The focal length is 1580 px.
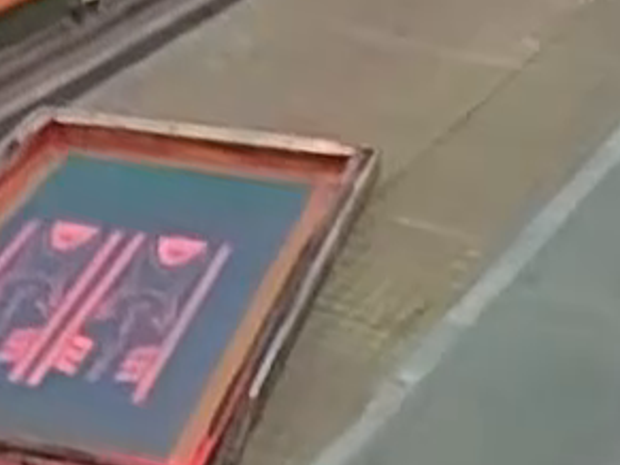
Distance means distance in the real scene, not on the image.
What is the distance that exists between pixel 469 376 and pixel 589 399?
104mm

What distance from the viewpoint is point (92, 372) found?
1353 millimetres

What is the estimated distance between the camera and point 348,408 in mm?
1337

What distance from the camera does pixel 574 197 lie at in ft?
5.208

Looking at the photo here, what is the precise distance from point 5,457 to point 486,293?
0.477m

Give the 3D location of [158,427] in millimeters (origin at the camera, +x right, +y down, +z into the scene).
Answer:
(-128, 164, 1347)

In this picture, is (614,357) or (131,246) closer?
(614,357)

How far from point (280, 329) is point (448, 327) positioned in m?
0.162

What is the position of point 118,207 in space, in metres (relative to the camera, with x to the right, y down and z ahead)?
(-0.196, -0.025, 1.610)

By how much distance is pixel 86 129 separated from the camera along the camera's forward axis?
1.698 m

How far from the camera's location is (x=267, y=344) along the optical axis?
135.9 cm

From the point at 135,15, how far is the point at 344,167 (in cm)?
43.7

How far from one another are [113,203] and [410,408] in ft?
1.400

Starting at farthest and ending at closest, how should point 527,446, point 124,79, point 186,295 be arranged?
point 124,79 → point 186,295 → point 527,446

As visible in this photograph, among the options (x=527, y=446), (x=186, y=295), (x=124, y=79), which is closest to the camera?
(x=527, y=446)

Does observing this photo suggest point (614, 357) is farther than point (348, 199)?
No

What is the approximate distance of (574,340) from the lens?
1417mm

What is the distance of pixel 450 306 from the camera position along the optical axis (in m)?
1.483

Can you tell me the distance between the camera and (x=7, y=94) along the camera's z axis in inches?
71.32

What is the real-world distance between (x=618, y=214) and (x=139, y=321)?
481mm

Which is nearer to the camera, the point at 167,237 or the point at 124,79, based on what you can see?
the point at 167,237

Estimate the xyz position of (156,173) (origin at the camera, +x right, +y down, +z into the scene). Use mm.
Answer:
(-162, -62, 1666)

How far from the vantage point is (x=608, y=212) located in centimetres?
156.1
